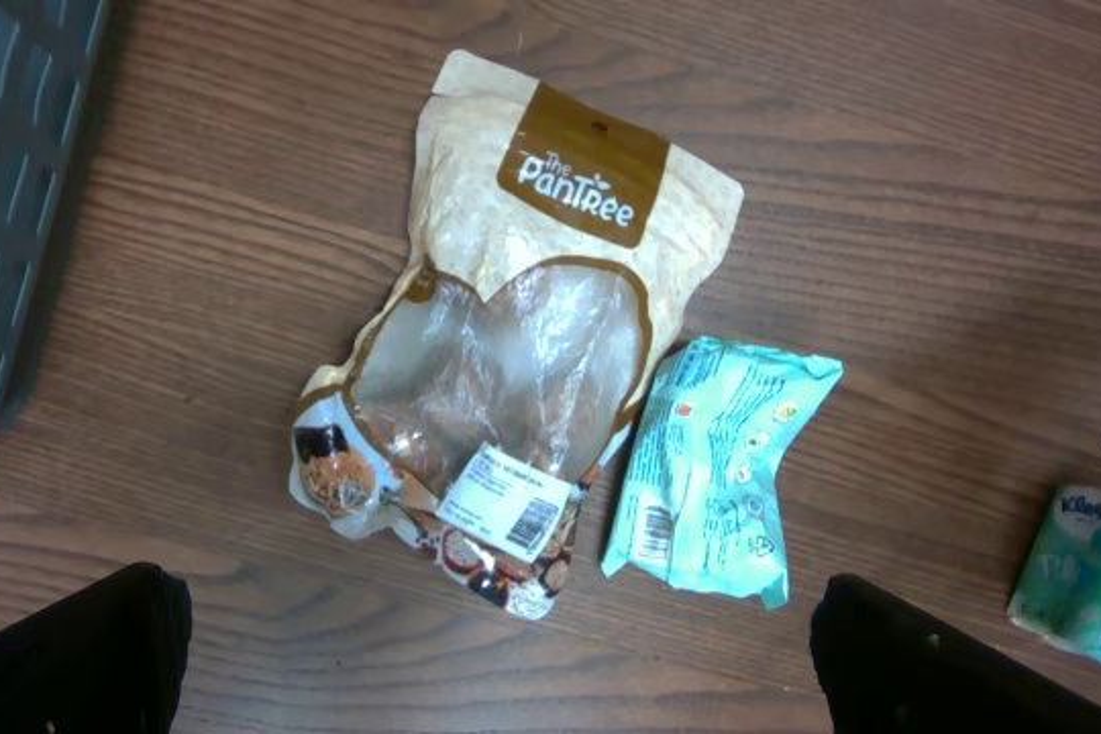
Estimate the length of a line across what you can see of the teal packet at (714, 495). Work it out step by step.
Real size ~ 11.2 cm
Opposite edges: (692, 589), (751, 345)
Size in the image = sqrt((751 - 692)**2 + (589 - 345)**2) = 251 px
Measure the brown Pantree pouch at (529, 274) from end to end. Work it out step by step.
Real size ~ 21.1 cm
Opposite edges: (403, 542), (604, 116)
Size in the image = sqrt((604 - 403)**2 + (542 - 116)**2) = 471 px
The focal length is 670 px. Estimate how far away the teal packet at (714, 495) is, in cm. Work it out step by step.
Depth = focal length * real size / size in the image = 670 * 11.2 / 251 = 29.9 cm
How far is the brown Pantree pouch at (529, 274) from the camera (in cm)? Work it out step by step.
Depth = focal length * real size / size in the image = 670 * 21.1 / 471 = 30.0 cm
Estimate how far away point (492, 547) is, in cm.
28.3
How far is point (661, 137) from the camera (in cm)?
32.0
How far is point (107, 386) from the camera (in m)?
0.297
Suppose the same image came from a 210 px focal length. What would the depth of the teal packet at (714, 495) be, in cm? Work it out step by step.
Depth = focal length * real size / size in the image = 210 * 11.2 / 251 = 9.4 cm
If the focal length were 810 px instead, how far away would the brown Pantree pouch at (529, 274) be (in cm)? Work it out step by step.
Depth = focal length * real size / size in the image = 810 * 21.1 / 471 = 36.3 cm
